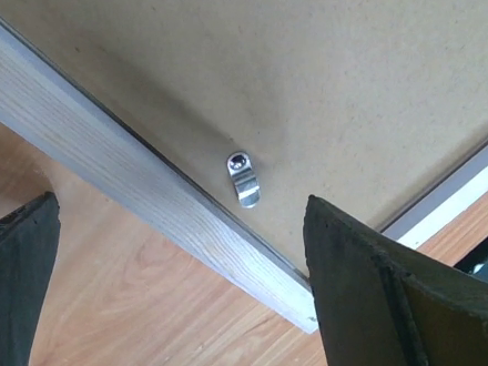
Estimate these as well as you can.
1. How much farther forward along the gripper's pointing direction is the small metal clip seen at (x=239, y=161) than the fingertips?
~1.7 centimetres.
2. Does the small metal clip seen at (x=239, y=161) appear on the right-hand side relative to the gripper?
Yes.
